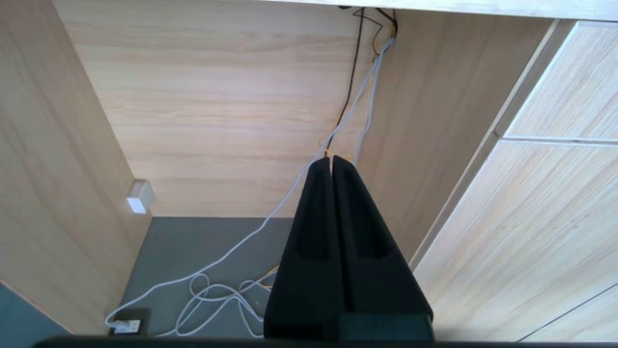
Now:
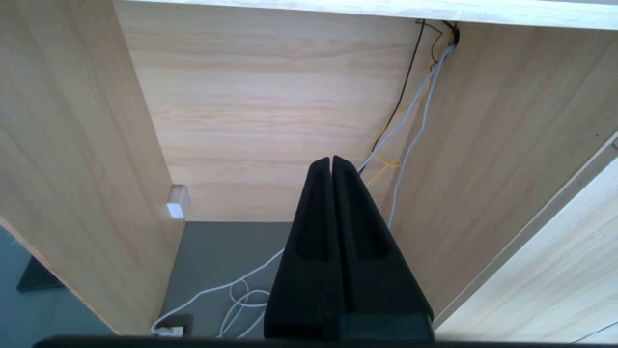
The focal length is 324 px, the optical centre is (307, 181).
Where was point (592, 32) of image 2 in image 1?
[481, 18]
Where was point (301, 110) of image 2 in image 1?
[253, 105]
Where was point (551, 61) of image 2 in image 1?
[456, 48]
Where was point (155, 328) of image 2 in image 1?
[110, 321]
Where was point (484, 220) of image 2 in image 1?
[411, 212]
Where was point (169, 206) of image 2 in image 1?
[129, 201]
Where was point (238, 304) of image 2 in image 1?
[197, 297]
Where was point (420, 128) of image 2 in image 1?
[371, 122]
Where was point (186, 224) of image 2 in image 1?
[153, 219]
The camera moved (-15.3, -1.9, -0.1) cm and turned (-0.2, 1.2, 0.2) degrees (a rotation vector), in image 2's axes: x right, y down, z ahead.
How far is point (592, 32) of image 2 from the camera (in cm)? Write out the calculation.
Same point in image 1: (481, 18)
Lens distortion: small
Corrected for the turn = (481, 18) rotated by (0.2, -1.2, -0.2) degrees = (472, 18)
Disparity in x = 472 − 592 = -120 px
Pixels from centre = 472 − 307 = 165 px
Depth = (focal length × move right − pixels from centre × move ahead) ÷ disparity = (324 × (-15.3) − 165 × (-0.1)) ÷ (-120) = (-4957.2 − (-16.5)) ÷ (-120) = -4940.7 ÷ (-120) = 41.2 cm
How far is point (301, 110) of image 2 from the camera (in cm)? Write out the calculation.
Same point in image 1: (253, 105)
Lens distortion: small
Corrected for the turn = (253, 105) rotated by (0.2, -1.2, -0.2) degrees = (246, 104)
Disparity in x = 246 − 301 = -55 px
Pixels from centre = 246 − 307 = -61 px
Depth = (focal length × move right − pixels from centre × move ahead) ÷ disparity = (324 × (-15.3) − (-61) × (-0.1)) ÷ (-55) = (-4957.2 − 6.1) ÷ (-55) = -4963.3 ÷ (-55) = 90.2 cm
